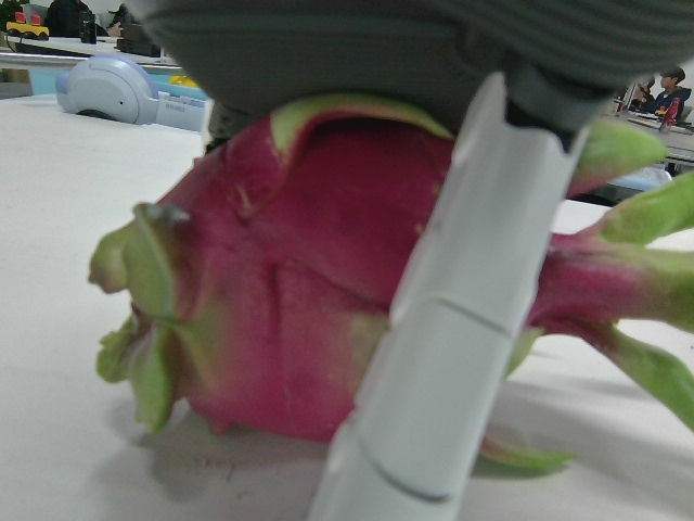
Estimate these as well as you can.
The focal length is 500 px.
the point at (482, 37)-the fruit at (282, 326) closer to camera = The point at (482, 37)
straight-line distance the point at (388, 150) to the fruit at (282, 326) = 4.7cm
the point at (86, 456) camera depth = 14.0cm
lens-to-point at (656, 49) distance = 6.6cm
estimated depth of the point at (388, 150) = 10.7cm
